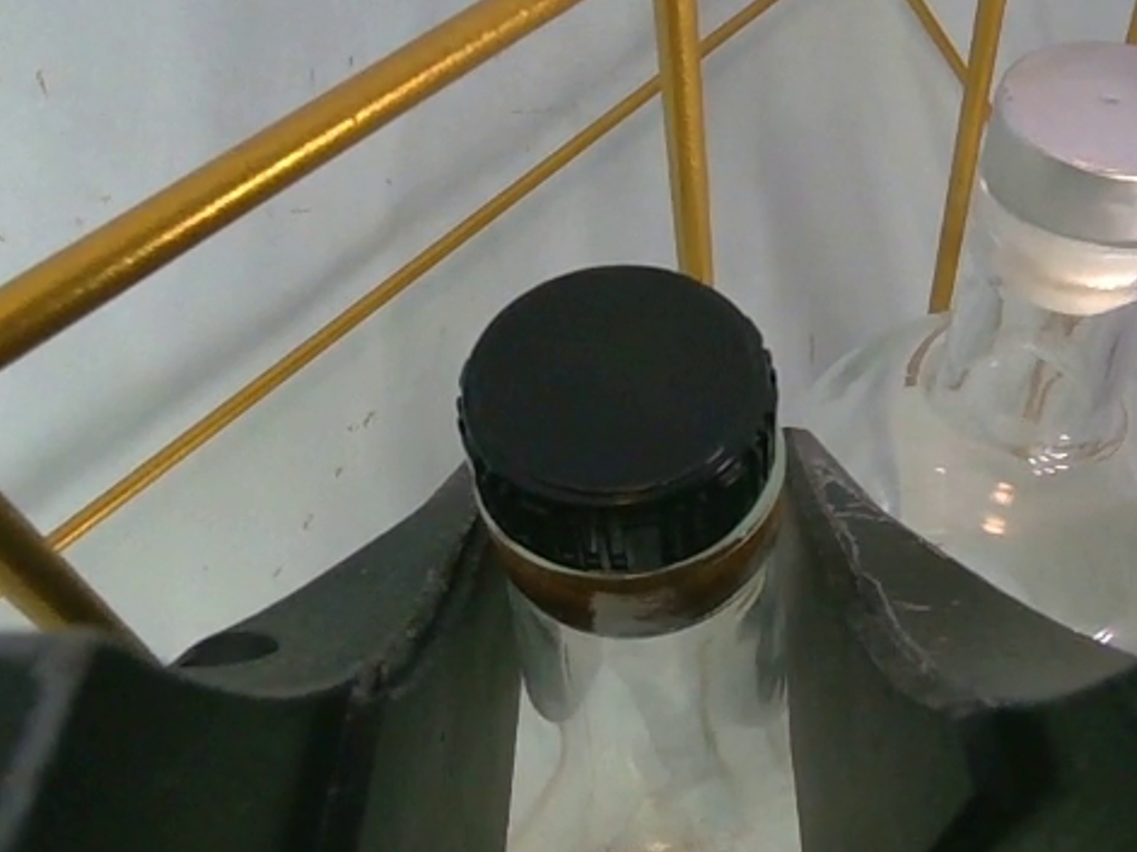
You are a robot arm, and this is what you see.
If the black cap located at <616, 384> is handed over to where the silver-capped bottle located at <993, 423> sits, which way does it travel in the image, right or left?
Answer:
right
Suppose I flip the picture like a mirror. Where does the black cap located at <616, 384> land relative to the silver-capped bottle located at <993, 423>: right or left?
Answer:
right
